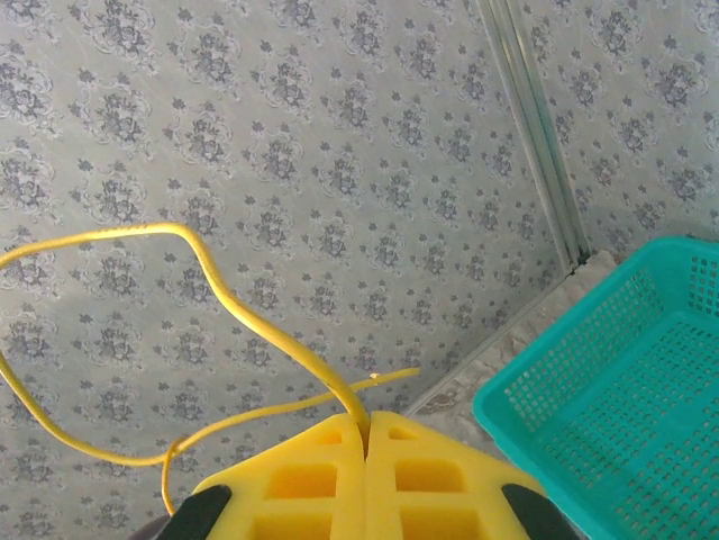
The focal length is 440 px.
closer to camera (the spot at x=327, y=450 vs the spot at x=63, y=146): spot at x=327, y=450
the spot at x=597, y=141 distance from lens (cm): 60.4
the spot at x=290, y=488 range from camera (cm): 7.2
